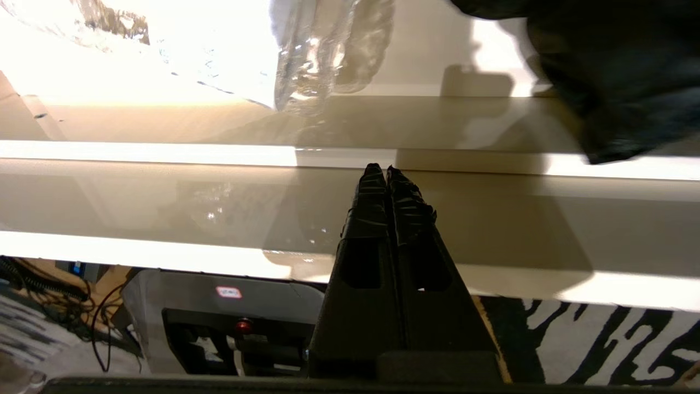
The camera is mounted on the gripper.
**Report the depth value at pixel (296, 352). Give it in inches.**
22.9

